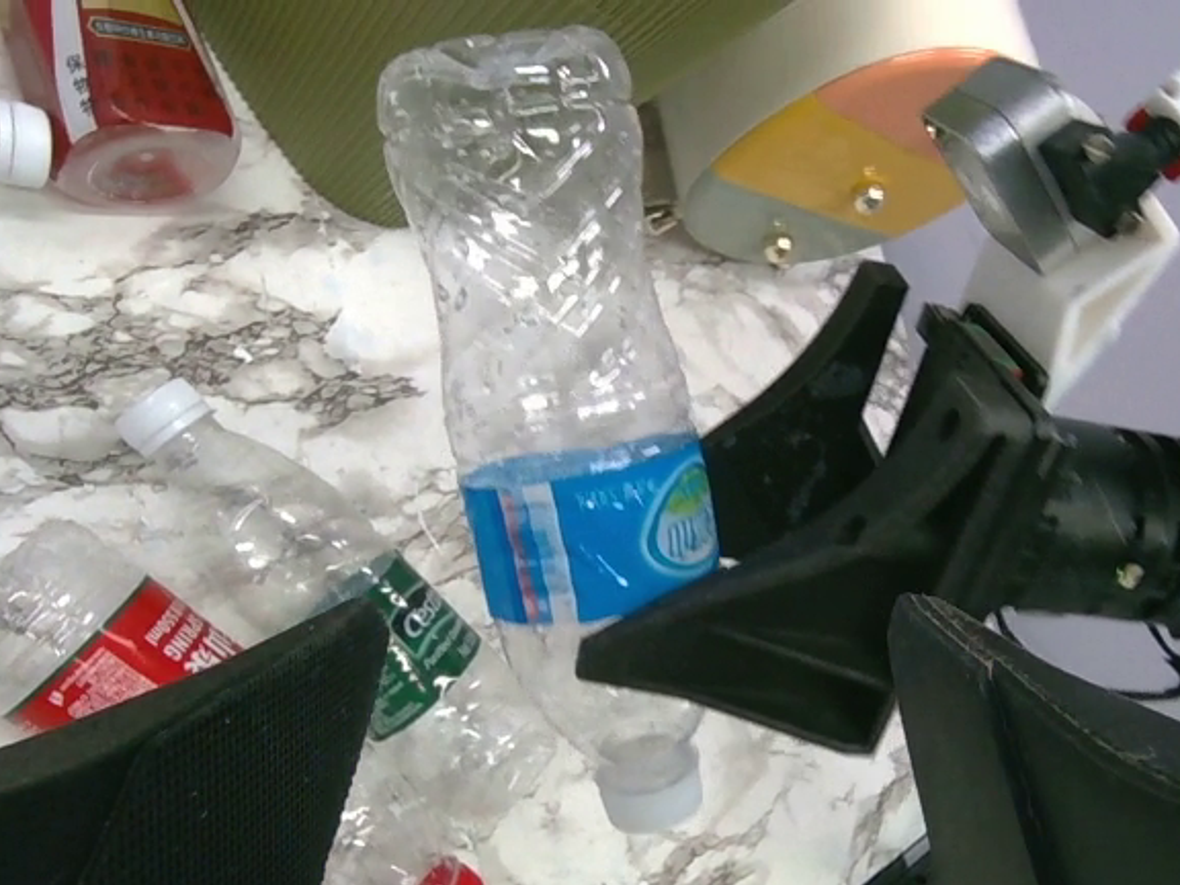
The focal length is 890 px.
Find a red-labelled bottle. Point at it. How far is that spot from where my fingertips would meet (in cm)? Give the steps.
Where the fingertips would meet: pixel (634, 613), depth ≈ 14.9 cm
Red-labelled bottle: pixel (111, 62), depth ≈ 33.5 cm
Forward = object depth − fingertip depth = 33.5 − 14.9 = 18.6 cm
Right of the fingertips ≈ -20.9 cm
Down from the fingertips ≈ -18.6 cm
Total distance = √(forward² + right² + down²) = √(18.6² + (-20.9)² + (-18.6)²) = 33.6 cm
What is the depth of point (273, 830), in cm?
10.6
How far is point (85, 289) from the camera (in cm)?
37.0
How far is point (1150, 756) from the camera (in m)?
0.081
